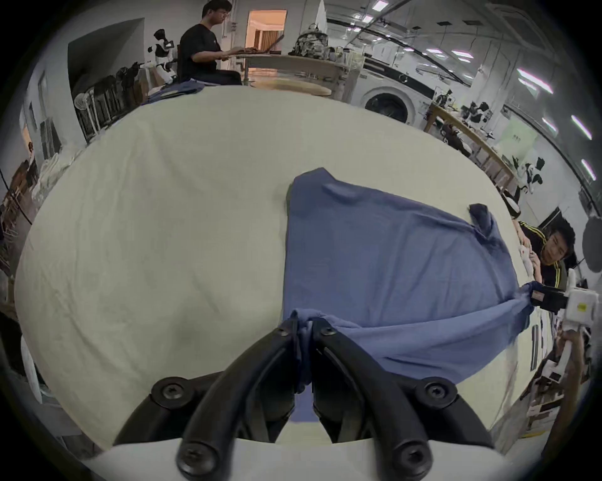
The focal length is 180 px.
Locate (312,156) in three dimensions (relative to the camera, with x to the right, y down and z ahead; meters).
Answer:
(0.021, -0.157, 0.307)

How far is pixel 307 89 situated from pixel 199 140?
1.399m

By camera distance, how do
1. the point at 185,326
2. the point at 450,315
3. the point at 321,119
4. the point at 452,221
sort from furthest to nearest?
1. the point at 321,119
2. the point at 452,221
3. the point at 450,315
4. the point at 185,326

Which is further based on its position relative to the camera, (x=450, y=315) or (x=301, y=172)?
(x=301, y=172)

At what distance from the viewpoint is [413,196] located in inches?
12.14

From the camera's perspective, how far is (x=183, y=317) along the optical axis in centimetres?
14.0

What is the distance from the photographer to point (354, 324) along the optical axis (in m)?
0.157

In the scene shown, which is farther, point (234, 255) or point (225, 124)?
point (225, 124)

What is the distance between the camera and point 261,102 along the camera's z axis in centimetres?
45.4

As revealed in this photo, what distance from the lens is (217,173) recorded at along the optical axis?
9.50 inches

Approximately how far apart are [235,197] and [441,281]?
0.305m

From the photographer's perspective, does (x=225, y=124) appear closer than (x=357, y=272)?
No

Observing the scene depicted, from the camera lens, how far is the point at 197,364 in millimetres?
121

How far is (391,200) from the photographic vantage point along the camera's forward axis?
26.2cm

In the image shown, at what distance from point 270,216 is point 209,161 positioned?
0.507 feet

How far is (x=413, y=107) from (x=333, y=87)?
26.46 inches

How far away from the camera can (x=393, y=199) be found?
0.861 ft

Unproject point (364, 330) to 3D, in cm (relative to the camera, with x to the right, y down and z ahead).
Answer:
(6.0, 8.5, 14.9)

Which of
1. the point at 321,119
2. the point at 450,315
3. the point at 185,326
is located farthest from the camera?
the point at 321,119

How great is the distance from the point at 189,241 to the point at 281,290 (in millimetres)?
120

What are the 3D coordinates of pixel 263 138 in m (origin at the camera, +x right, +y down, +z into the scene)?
(-0.076, -0.205, 0.316)

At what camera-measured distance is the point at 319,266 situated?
0.197 meters

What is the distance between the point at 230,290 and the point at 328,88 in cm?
173.4
